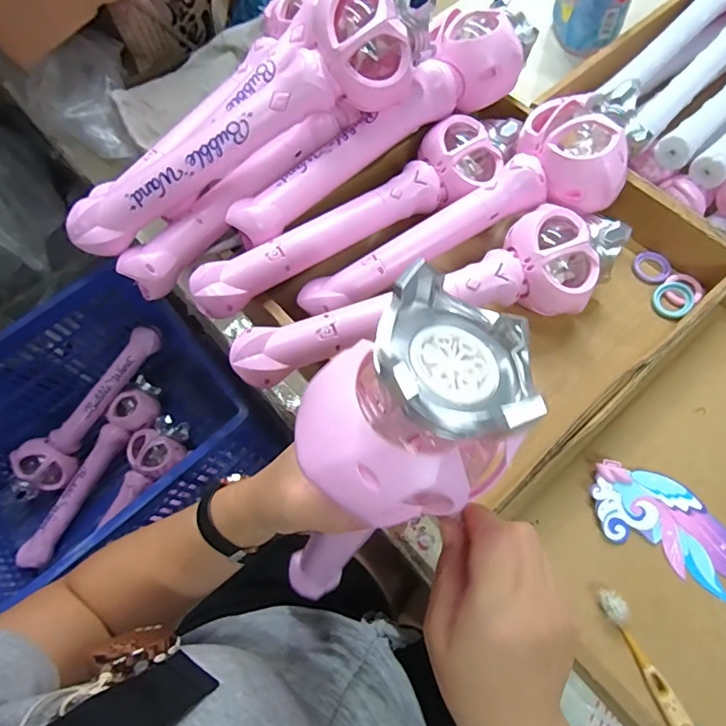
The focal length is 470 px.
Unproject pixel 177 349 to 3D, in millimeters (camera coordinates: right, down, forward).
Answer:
(-350, -24, 924)

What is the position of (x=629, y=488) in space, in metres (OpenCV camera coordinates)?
(0.235, 0.110, 0.399)

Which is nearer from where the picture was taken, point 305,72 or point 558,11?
point 305,72

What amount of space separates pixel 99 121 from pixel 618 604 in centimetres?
66.7

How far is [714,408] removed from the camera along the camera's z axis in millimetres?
428

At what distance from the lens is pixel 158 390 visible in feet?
2.93

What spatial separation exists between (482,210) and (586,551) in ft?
1.07

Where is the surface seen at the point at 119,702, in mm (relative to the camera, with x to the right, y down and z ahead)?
(-117, 164, 227)

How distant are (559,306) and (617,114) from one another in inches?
7.42

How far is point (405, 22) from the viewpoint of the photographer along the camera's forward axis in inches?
16.59

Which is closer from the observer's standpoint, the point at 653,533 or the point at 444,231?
the point at 653,533

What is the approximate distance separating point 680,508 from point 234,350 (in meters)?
0.40

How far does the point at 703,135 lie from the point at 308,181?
0.40 meters

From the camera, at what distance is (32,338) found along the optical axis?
750mm

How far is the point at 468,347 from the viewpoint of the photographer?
0.20m

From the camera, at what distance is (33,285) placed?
1.06 metres

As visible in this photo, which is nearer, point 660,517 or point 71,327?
point 660,517

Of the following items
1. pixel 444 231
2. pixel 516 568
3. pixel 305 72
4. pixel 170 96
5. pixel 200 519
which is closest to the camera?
pixel 516 568

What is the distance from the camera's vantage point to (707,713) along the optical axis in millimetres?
328

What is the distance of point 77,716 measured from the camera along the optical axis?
0.21m

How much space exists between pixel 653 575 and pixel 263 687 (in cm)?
31.8

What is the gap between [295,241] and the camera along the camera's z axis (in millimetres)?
450

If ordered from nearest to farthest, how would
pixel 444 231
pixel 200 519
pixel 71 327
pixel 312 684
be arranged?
pixel 200 519 < pixel 312 684 < pixel 444 231 < pixel 71 327
